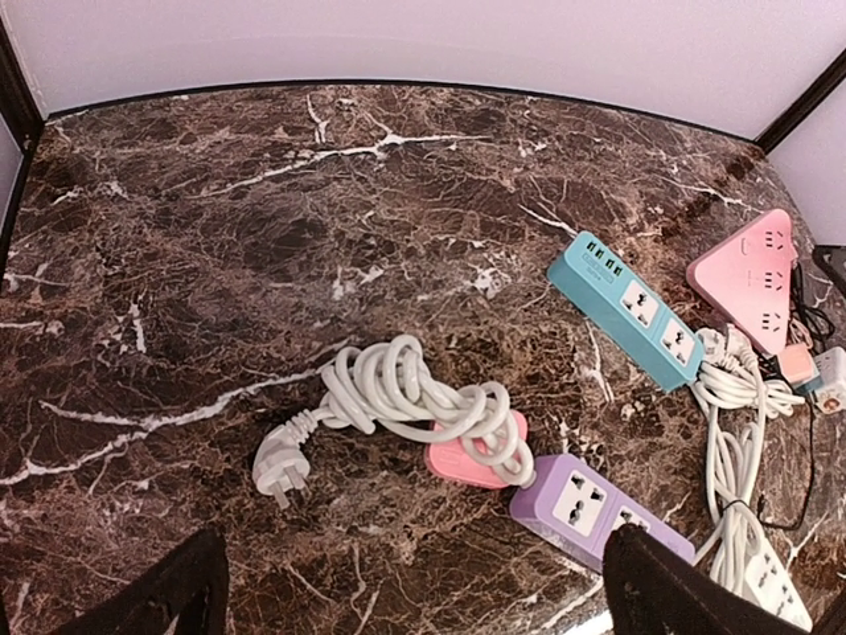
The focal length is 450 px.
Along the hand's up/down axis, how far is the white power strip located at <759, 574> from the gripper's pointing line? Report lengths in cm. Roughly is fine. 23cm down.
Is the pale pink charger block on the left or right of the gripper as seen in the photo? Right.
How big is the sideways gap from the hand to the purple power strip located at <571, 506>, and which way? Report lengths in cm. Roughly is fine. 10cm right.
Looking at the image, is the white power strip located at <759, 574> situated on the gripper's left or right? Right.
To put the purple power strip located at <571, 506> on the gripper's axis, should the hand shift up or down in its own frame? Down.
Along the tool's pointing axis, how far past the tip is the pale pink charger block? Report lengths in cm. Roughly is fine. About 15cm.
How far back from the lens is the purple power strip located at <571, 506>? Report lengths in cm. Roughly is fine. About 26cm.
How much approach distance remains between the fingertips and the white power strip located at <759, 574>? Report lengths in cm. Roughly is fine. About 10cm.
